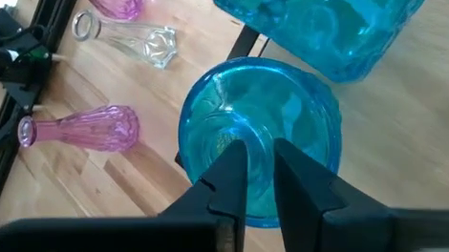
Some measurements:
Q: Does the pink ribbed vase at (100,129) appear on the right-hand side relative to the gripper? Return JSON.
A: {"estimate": false}
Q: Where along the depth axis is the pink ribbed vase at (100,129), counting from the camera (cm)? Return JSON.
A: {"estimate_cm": 41.9}
